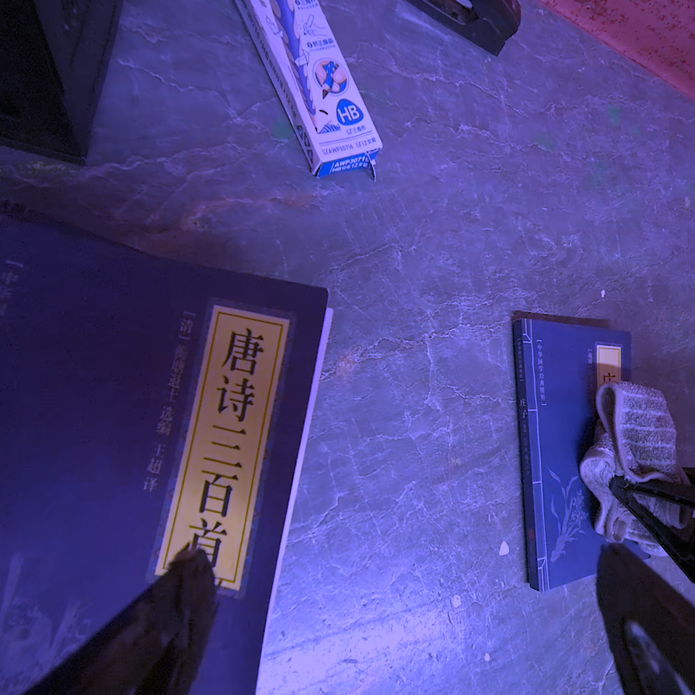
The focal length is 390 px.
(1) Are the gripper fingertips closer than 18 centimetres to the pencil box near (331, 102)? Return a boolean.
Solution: false
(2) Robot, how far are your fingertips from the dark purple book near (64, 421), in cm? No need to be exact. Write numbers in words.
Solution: thirteen centimetres
